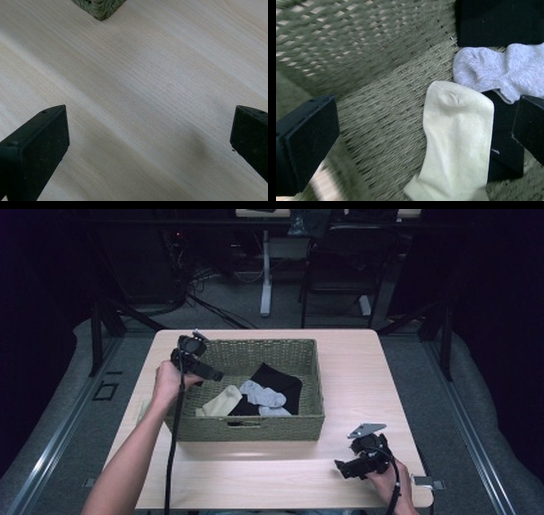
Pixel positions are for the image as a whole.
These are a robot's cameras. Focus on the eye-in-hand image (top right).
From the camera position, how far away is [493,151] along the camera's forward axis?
0.200m

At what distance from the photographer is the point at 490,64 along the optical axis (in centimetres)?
21.8

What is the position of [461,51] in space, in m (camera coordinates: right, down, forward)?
(0.064, -0.061, 0.226)

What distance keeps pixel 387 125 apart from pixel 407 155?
1.66 inches

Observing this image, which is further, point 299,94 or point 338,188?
point 299,94

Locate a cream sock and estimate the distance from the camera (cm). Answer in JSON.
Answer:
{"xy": [455, 138], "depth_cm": 20.3}

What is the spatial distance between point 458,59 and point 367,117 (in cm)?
13.3

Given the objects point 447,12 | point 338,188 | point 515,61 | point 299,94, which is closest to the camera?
point 338,188

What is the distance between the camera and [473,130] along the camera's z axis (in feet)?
0.649

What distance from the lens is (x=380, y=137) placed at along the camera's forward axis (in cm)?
21.7

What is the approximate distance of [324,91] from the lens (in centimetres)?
22.5

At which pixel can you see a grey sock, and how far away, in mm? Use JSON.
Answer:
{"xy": [525, 69], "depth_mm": 210}

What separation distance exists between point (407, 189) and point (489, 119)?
0.119 m

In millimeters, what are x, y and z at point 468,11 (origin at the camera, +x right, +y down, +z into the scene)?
(77, -117, 237)

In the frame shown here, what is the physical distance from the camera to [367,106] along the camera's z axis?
0.738 ft

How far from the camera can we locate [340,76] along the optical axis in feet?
0.755

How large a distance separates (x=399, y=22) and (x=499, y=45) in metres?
0.132

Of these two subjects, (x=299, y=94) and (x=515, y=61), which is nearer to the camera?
(x=299, y=94)

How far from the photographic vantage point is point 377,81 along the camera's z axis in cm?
23.1
